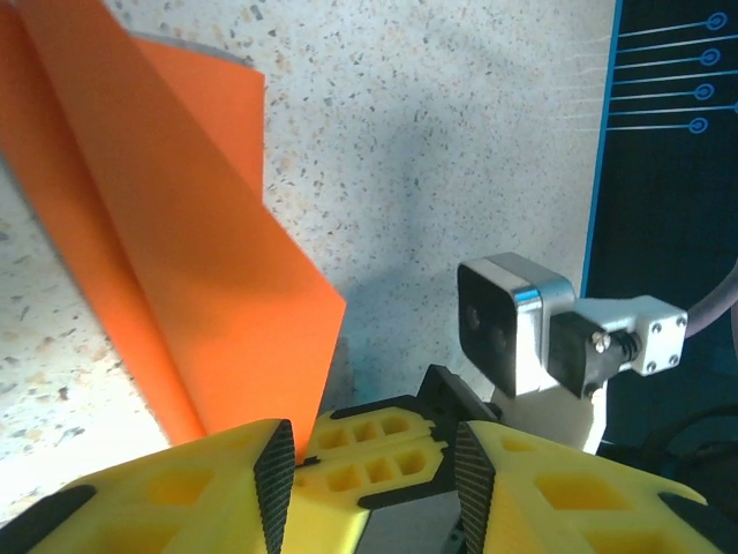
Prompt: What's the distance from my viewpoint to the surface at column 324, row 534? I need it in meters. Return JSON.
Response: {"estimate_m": 0.134}

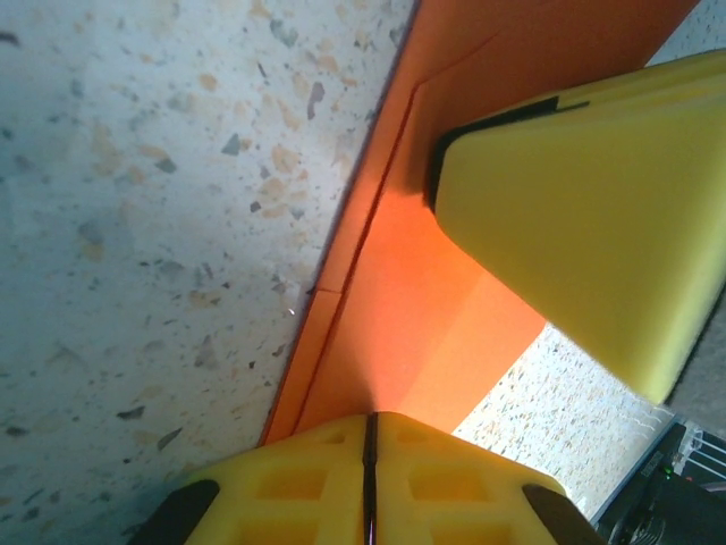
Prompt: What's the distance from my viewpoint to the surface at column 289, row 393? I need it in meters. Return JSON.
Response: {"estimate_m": 0.076}

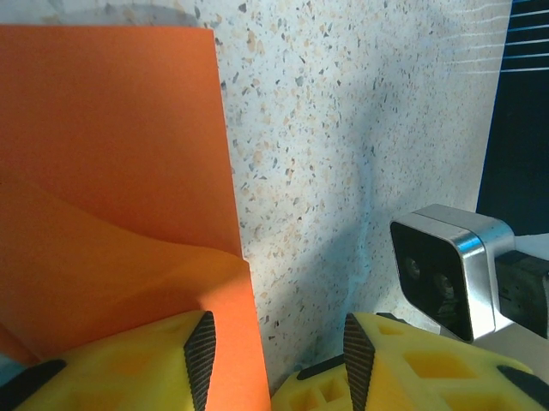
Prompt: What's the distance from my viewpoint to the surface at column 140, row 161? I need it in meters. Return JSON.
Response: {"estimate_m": 0.072}

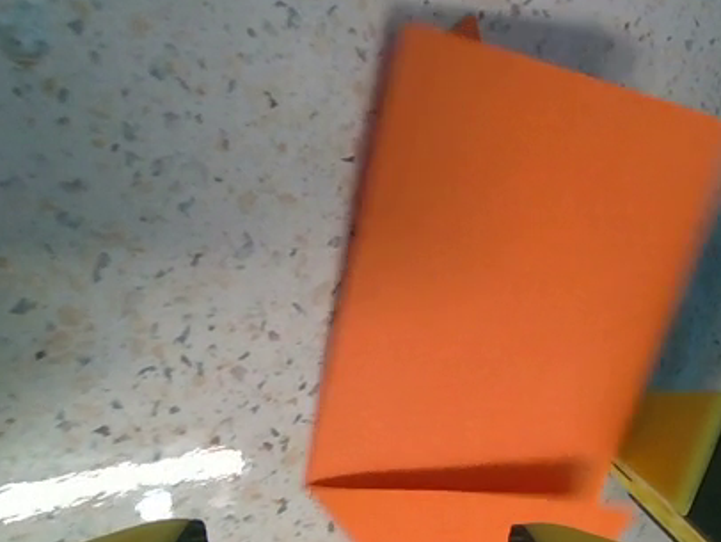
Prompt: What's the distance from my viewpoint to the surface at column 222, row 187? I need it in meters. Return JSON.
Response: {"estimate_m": 0.126}

